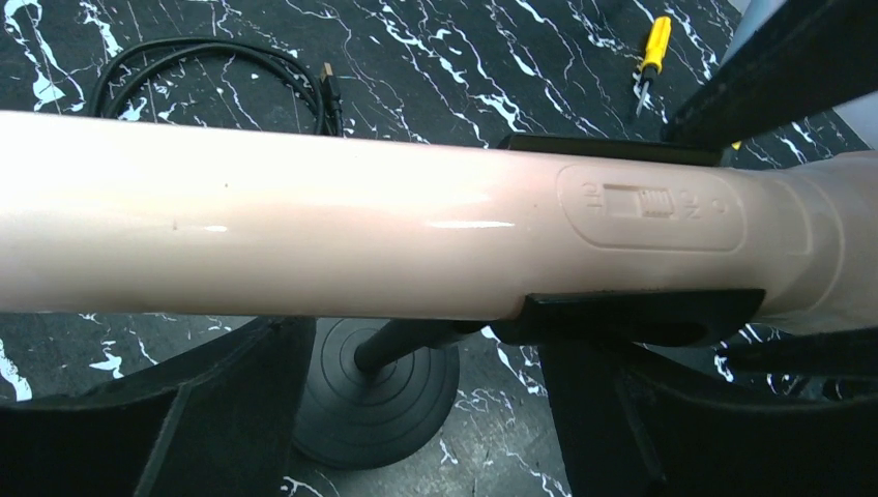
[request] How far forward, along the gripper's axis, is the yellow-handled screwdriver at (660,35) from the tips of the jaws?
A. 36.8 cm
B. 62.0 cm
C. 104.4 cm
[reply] A.
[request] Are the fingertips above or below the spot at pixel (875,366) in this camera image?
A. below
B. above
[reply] B.
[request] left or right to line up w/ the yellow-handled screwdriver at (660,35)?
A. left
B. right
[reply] B.
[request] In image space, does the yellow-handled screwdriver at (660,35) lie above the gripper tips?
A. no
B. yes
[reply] B.
